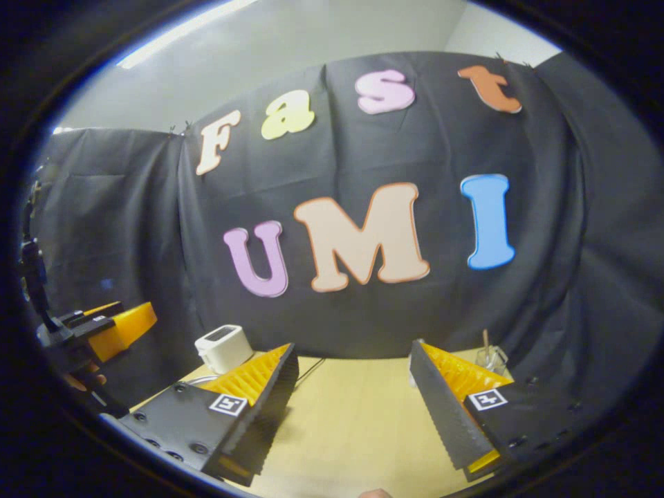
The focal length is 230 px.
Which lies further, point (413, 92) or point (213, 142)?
point (213, 142)

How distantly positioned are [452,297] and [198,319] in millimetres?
1099

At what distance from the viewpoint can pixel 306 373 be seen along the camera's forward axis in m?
0.644

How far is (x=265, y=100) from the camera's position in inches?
26.07

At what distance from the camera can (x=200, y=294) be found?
0.862 metres

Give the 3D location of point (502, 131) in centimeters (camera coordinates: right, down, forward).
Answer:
(47.3, -39.1, 40.3)

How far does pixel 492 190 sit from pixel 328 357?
0.828 meters

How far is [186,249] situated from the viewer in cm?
83.7

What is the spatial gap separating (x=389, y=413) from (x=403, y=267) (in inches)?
17.81

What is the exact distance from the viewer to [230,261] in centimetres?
81.7

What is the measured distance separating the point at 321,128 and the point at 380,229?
0.403 m

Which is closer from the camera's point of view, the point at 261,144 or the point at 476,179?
the point at 476,179

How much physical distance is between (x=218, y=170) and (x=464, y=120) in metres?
0.896

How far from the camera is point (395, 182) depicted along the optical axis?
55.7 cm

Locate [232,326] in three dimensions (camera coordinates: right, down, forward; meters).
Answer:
(-0.445, 0.381, 0.853)

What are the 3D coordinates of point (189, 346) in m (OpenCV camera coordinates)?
(-0.787, 0.585, 0.906)

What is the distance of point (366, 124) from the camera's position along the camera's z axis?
1.829 feet

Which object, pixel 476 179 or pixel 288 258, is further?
pixel 288 258

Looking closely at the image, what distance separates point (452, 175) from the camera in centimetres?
49.3

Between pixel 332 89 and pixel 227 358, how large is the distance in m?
1.170

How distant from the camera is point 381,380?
0.540 meters
